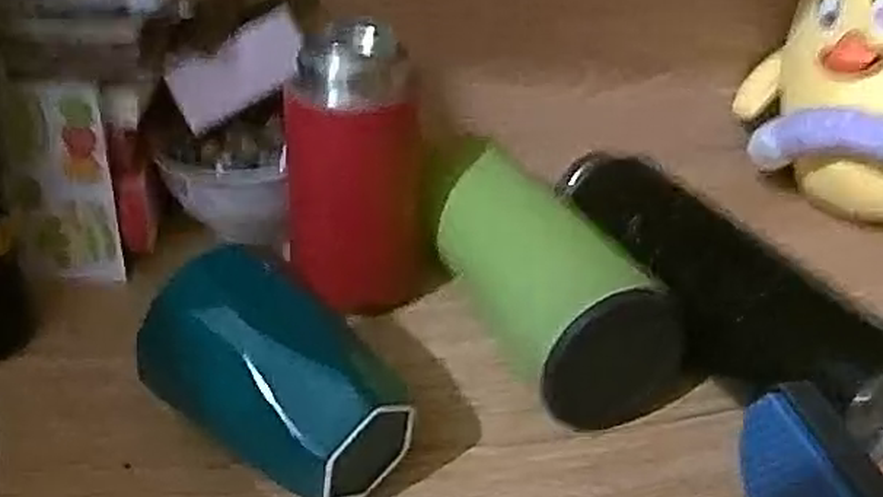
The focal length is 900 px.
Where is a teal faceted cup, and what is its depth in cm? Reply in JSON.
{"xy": [277, 376], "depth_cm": 29.4}
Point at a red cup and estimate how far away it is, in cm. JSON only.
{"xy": [353, 165], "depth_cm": 38.7}
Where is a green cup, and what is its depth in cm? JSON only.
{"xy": [554, 289], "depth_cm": 33.6}
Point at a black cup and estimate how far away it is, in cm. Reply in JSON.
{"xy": [751, 296], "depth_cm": 32.8}
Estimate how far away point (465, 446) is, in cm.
33.5
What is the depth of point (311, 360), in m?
0.296
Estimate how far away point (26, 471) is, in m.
0.313
